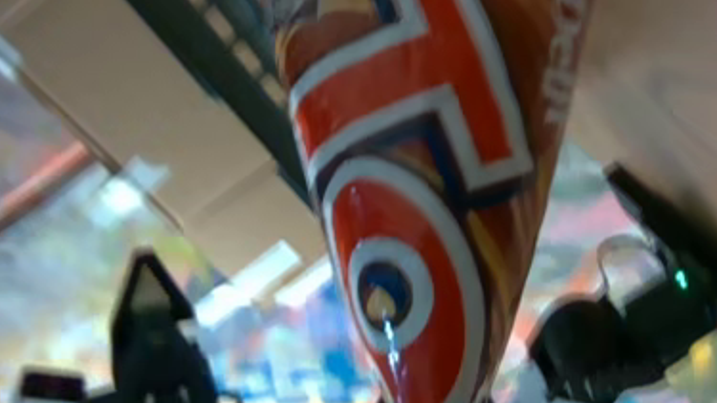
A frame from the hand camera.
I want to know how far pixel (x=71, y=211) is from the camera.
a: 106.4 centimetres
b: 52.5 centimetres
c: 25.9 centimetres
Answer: a
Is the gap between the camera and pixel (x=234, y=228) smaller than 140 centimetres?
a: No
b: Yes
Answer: b
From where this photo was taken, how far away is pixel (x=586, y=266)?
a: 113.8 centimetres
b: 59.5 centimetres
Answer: a
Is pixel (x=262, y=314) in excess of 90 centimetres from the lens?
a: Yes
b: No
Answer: a
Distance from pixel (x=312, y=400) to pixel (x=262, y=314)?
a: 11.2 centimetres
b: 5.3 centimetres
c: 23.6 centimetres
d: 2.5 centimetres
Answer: c
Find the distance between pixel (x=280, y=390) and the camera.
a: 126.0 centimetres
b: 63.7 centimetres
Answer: a
